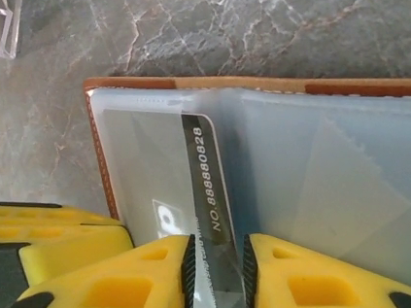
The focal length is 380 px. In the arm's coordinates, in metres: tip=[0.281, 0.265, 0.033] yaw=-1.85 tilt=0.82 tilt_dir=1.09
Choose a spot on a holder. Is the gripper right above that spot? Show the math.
Holder: at (196, 83)
Spot straight below the gripper: (230, 244)
Offset right in the image ≈ -0.024 m
Offset up in the image ≈ 0.036 m
Image right, in the arm's axes = (cos(yaw), sin(yaw)) = (cos(-1.85), sin(-1.85)) = (-0.276, -0.961)
Image up, in the arm's axes = (-sin(yaw), cos(yaw)) = (0.961, -0.276)
Move = offset right × image right + offset up × image up = -0.024 × (-0.276, -0.961) + 0.036 × (0.961, -0.276) = (0.041, 0.013) m
New position = tip + move = (0.281, 0.265) + (0.041, 0.013) = (0.322, 0.278) m
Length of the move = √(0.041² + 0.013²) = 0.043 m
Lined up (within 0.02 m)? 0.043 ≥ 0.02, so no
